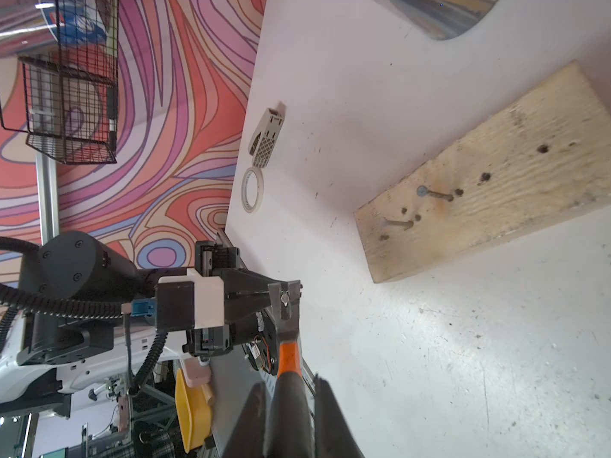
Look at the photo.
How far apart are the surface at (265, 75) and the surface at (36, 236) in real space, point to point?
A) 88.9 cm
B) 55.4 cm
B
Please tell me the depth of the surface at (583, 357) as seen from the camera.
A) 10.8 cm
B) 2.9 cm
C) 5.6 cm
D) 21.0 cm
D
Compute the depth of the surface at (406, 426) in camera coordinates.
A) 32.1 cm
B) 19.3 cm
A
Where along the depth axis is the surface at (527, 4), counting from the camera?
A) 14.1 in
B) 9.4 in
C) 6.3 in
B
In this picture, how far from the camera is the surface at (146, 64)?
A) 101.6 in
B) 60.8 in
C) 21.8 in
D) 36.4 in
C
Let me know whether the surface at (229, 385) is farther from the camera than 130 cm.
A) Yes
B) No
B
